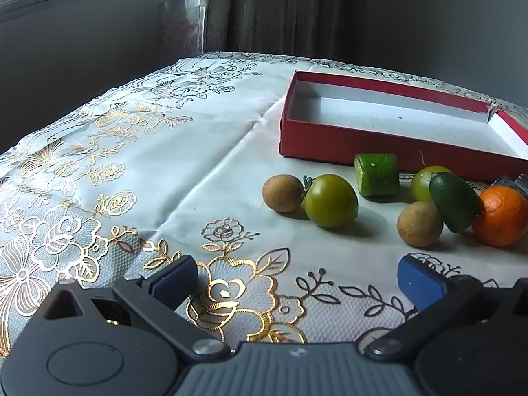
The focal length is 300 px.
Measuring each object's horizontal distance from the right edge of the image, which is farther, the small brown fruit @ (418, 221) or the green tomato @ (330, 205)?
the green tomato
Would a person facing the camera see the brown round fruit @ (282, 192) to the right of the small brown fruit @ (418, 221)?
yes
